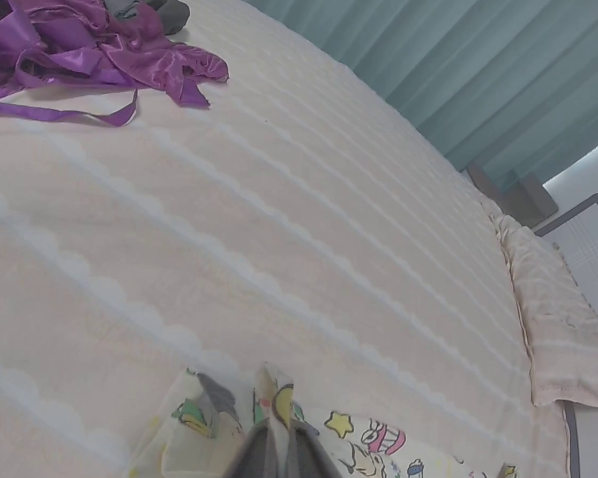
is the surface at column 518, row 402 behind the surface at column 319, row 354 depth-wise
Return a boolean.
true
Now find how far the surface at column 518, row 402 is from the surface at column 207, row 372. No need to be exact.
That's roughly 54 centimeters.
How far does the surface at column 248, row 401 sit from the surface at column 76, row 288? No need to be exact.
Approximately 13 centimeters.
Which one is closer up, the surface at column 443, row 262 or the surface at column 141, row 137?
The nearer one is the surface at column 141, row 137.
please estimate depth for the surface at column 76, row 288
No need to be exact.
It's about 14 centimeters away.
